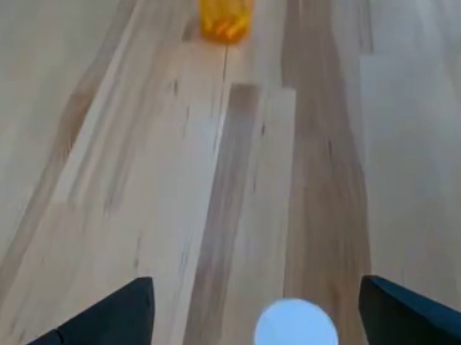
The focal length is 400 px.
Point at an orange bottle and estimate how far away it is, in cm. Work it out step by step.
Position in the image: (221, 28)
Endpoints: (201, 21), (251, 21)
Span in the image = 251 - 201 = 50 px
Actual span ≈ 3.6 cm
Depth = focal length · actual span / span in the image = 400 · 3.6 / 50 = 28.8 cm
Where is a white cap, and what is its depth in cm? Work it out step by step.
Position in the image: (295, 340)
Endpoints: (254, 343), (338, 343)
Span in the image = 338 - 254 = 84 px
Actual span ≈ 2.6 cm
Depth = focal length · actual span / span in the image = 400 · 2.6 / 84 = 12.4 cm
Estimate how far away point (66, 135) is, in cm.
24.6
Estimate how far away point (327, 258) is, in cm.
20.6
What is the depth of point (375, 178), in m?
0.233
